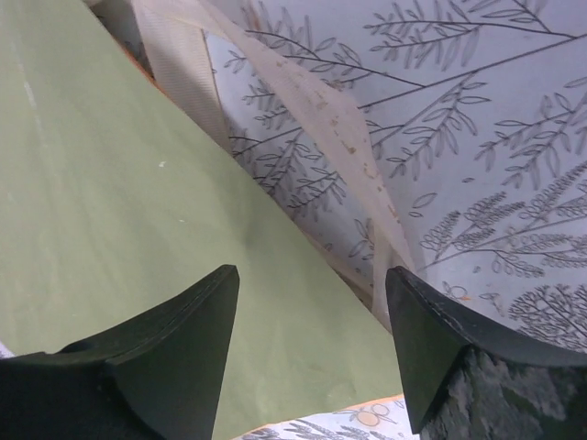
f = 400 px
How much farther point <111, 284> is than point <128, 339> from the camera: 5.9 inches.
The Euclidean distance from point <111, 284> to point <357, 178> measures 6.4 inches.
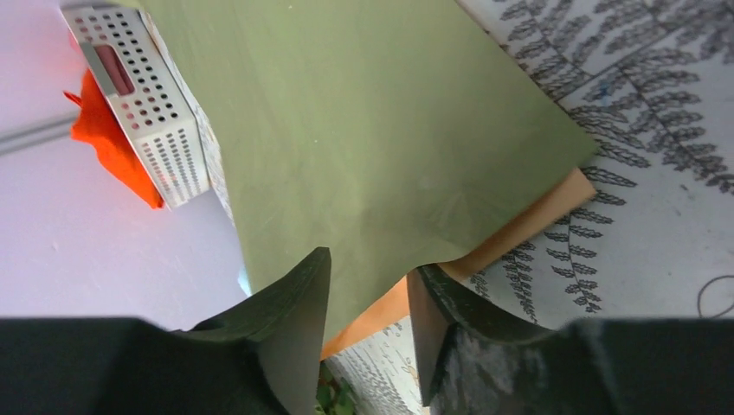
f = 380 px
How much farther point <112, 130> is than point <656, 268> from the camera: 16.7 inches.
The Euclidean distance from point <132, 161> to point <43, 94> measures 8.6 inches.
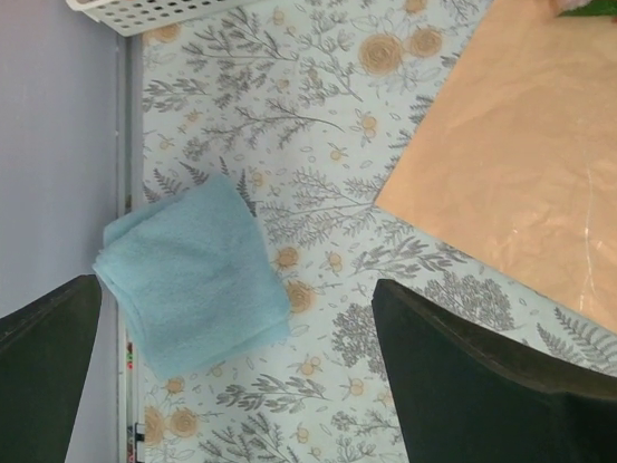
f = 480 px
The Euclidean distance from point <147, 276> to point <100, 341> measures 4.1 inches.
